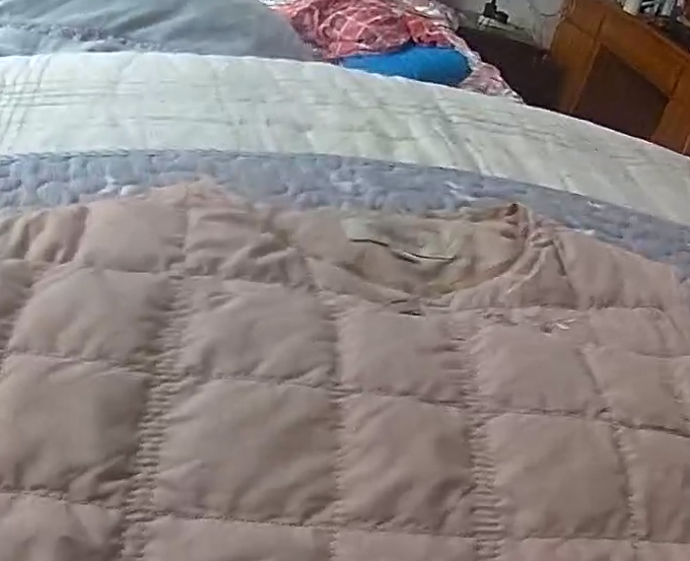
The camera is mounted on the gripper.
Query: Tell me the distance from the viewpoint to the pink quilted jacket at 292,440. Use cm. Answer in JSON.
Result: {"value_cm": 20.1}
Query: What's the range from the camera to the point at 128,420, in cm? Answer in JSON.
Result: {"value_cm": 19.1}
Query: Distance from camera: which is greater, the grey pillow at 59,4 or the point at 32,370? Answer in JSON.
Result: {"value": "grey pillow at 59,4"}
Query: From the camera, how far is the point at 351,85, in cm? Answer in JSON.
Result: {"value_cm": 54.4}
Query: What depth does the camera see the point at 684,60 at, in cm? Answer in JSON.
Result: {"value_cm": 197.7}
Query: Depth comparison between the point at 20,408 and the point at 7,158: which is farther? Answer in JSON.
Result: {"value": "point at 7,158"}
